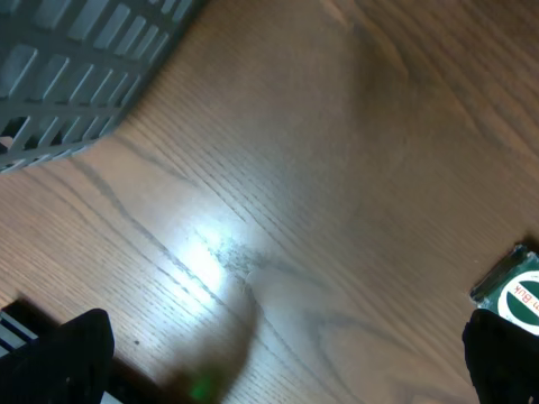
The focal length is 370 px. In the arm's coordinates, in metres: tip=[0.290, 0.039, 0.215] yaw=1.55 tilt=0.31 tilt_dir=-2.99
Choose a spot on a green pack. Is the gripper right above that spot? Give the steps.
Green pack: pixel (524, 291)
Where the gripper would land: (297, 203)
Offset right in the image ≈ 0.184 m
Offset up in the image ≈ -0.063 m
Image right, in the arm's axes = (cos(yaw), sin(yaw)) = (cos(1.55), sin(1.55)) = (0.021, 1.000)
Image up, in the arm's axes = (-sin(yaw), cos(yaw)) = (-1.000, 0.021)
Move = offset right × image right + offset up × image up = 0.184 × (0.021, 1.000) + (-0.063) × (-1.000, 0.021) = (0.067, 0.183) m
Goal = tip + move = (0.290, 0.039) + (0.067, 0.183) = (0.357, 0.222) m
Distance to move = √(0.067² + 0.183²) = 0.195 m
Lined up (within 0.02 m)? 0.195 ≥ 0.02, so no
